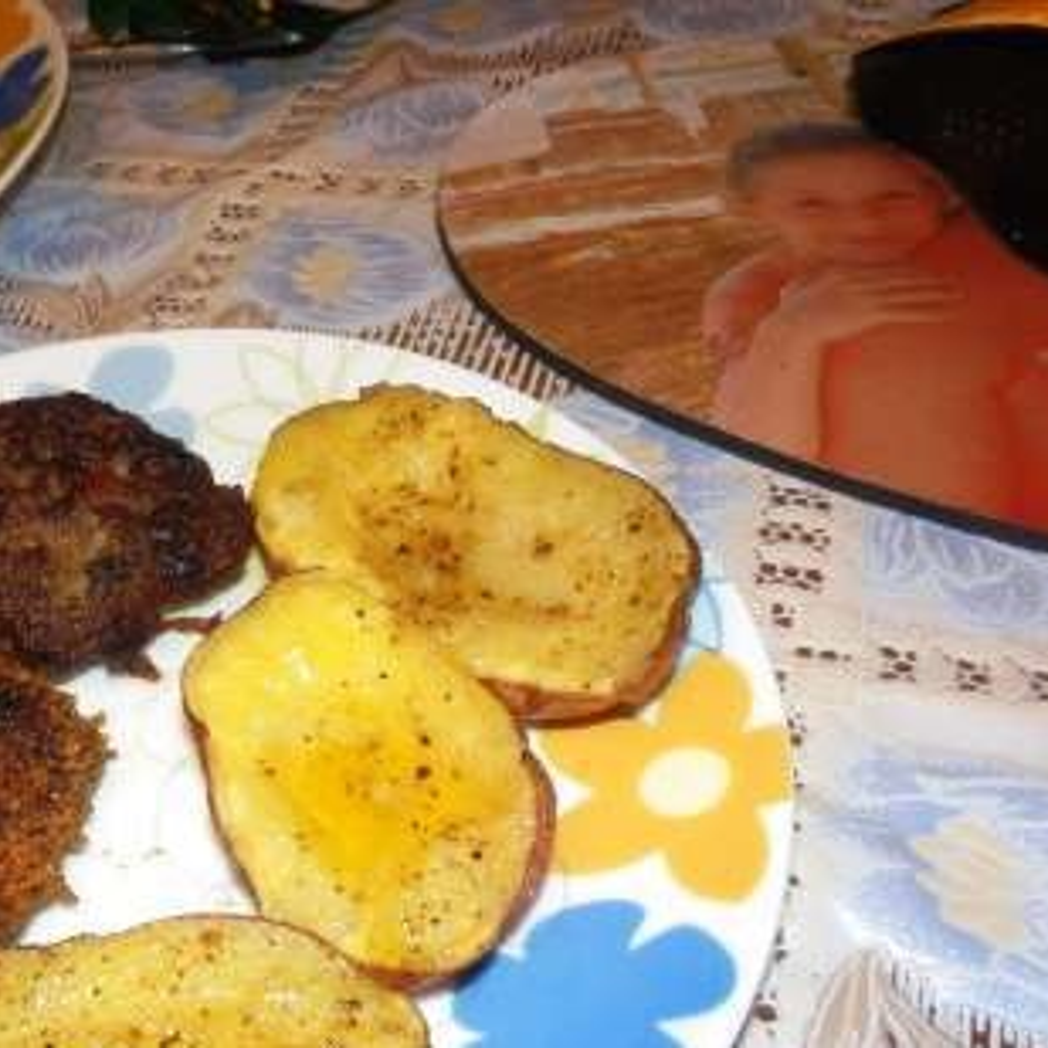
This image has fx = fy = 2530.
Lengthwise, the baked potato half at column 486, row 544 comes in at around 8 centimeters.
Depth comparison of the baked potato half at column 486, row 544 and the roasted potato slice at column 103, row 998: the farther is the baked potato half.
